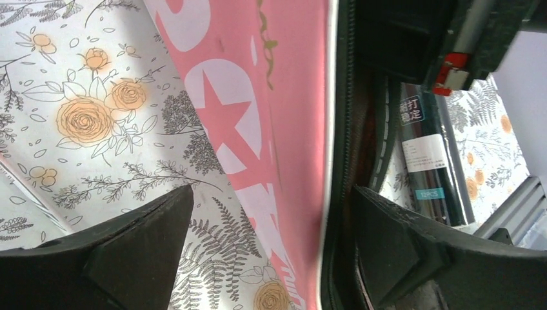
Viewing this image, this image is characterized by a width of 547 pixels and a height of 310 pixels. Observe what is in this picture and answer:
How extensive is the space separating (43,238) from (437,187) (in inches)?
16.11

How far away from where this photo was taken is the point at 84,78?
232mm

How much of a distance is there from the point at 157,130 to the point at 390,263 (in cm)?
22.3

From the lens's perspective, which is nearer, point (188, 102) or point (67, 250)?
point (67, 250)

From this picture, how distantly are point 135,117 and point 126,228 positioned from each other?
0.608 ft

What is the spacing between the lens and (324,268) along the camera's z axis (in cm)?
13.6

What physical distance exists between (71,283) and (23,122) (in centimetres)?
21.3

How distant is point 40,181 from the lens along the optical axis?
20.7 cm

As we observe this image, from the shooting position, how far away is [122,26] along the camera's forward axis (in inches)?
9.95

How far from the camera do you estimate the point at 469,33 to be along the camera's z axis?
4.13 inches

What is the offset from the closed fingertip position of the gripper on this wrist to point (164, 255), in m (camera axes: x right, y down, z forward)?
(-0.043, 0.021, -0.037)

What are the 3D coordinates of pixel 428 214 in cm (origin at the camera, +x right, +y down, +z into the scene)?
(20.4, 7.5, 36.6)

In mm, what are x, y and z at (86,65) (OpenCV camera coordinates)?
(-161, -79, 234)

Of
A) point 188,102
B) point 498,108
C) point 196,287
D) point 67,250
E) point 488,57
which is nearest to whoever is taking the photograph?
point 67,250

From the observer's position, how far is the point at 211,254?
25.7 cm

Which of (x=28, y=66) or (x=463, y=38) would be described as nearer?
(x=463, y=38)

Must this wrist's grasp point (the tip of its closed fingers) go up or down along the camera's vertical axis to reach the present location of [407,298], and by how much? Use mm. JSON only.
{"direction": "down", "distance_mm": 25}

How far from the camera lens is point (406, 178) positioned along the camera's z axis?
1.312 feet

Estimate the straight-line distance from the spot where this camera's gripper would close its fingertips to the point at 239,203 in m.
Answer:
0.135

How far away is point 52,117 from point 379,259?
25.3 centimetres

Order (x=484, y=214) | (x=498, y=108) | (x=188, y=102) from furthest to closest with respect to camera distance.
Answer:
1. (x=498, y=108)
2. (x=484, y=214)
3. (x=188, y=102)

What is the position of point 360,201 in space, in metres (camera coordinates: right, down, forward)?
(0.041, 0.021, 0.133)

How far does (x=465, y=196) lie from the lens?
1.149ft

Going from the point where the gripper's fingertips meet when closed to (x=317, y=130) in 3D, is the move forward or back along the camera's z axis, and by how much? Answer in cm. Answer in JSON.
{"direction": "back", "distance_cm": 3.9}

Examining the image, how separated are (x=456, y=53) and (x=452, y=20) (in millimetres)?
14

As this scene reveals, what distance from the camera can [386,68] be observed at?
5.44 inches

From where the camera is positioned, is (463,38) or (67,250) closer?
(67,250)
